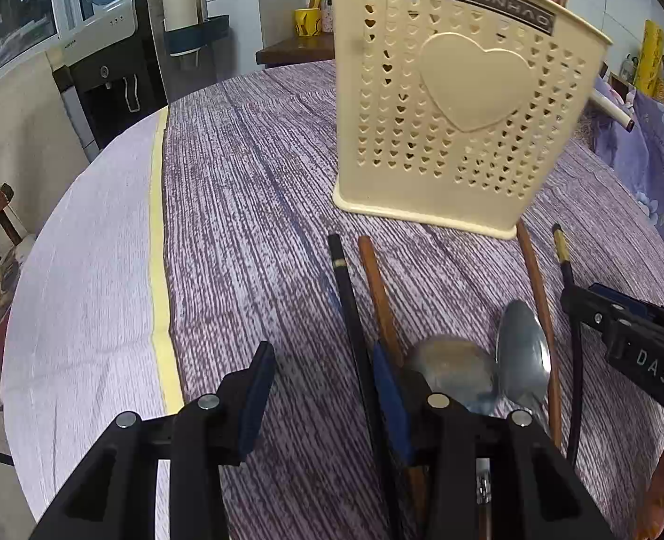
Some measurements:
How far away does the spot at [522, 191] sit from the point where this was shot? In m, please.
approx. 0.14 meters
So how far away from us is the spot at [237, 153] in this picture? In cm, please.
approx. 23 centimeters
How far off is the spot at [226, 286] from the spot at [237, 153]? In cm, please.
approx. 14 centimeters
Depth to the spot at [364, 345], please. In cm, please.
approx. 13 centimeters
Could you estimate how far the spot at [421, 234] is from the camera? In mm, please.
approx. 170 millimeters
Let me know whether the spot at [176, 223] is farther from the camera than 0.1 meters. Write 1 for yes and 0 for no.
1
